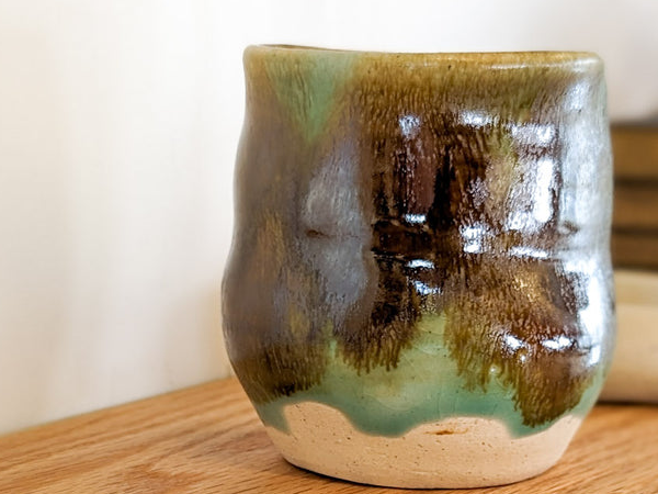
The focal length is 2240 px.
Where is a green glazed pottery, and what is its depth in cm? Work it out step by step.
Position in the image: (421, 259)
Edges: (418, 484), (424, 53)
Size in the image = √((424 - 418)² + (484 - 53)²) = 431 px
Real size ≈ 10.5 cm
Distance from the camera = focal length × real size / size in the image = 2240 × 10.5 / 431 = 54.6 cm
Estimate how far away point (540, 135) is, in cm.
54.0
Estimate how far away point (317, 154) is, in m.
0.54
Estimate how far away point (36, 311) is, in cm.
61.5
